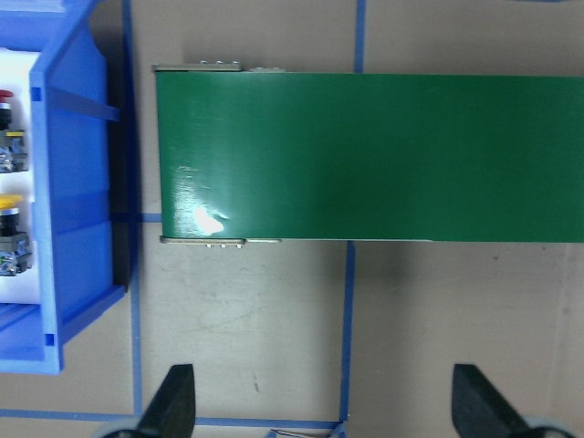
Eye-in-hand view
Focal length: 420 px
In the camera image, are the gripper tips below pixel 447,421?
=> no
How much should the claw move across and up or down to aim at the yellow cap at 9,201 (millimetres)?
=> 288 mm to the left, 48 mm up
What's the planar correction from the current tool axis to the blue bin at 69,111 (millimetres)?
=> 201 mm to the left, 126 mm up
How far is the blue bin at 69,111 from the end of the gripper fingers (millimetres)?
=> 314 mm
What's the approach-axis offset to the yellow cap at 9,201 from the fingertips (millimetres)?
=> 250 mm
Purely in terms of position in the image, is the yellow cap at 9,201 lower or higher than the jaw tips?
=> higher
